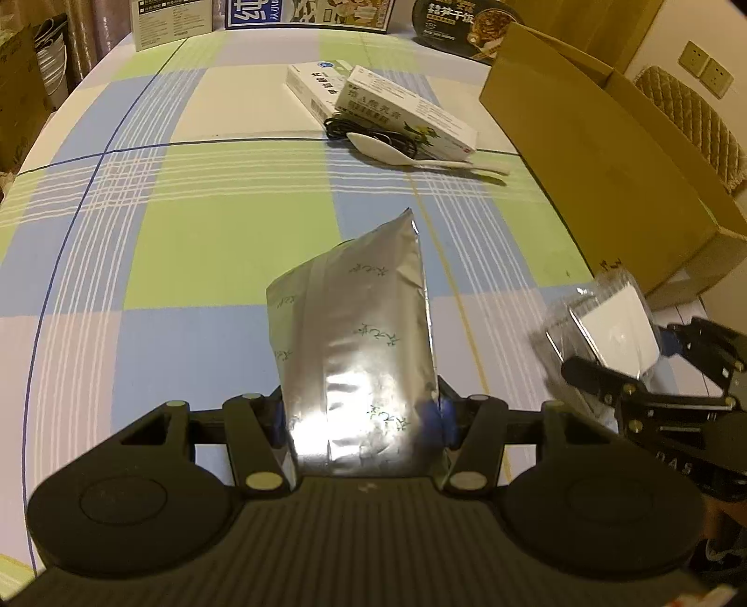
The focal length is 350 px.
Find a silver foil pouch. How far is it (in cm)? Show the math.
Pixel: (348, 314)
Endpoints: (276, 359), (430, 341)
Size in pixels = √((430 - 276)² + (359 - 341)²) = 155 px
Actual size ≈ 5.7 cm
Depth = focal length · actual size / size in pixels = 350 · 5.7 / 155 = 12.9 cm
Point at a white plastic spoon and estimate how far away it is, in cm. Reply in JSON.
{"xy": [369, 146], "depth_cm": 27.5}
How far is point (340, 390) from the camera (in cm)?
11.5
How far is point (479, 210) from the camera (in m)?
0.283
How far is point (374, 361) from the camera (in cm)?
12.0
